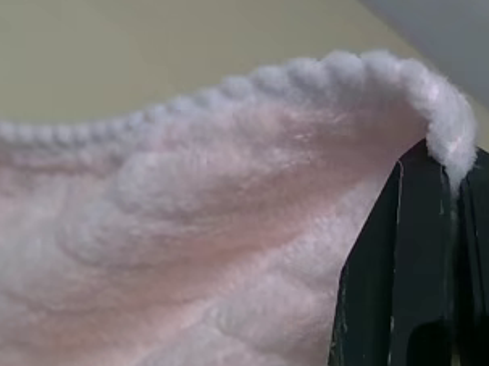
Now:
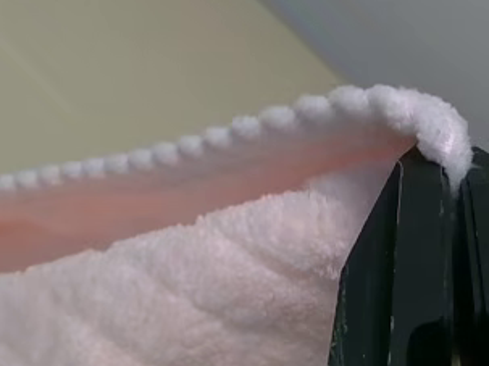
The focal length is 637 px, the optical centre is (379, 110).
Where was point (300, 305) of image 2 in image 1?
hidden
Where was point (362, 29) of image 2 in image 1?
[437, 5]
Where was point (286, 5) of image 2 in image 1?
out of view
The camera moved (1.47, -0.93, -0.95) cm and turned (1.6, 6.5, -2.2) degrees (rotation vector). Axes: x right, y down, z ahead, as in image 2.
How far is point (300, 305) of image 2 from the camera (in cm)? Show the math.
In image 1: hidden, so can't triangulate
Depth ≈ 12.1 cm
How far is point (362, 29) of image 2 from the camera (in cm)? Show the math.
In image 1: (437, 5)
Lens distortion: small
Without the rotation = (437, 5) rotated by (-1.6, -6.5, 2.2) degrees = (368, 25)
Parallax in x = 368 − 362 = 6 px, too small to triangulate
Depth ≈ 142.8 cm
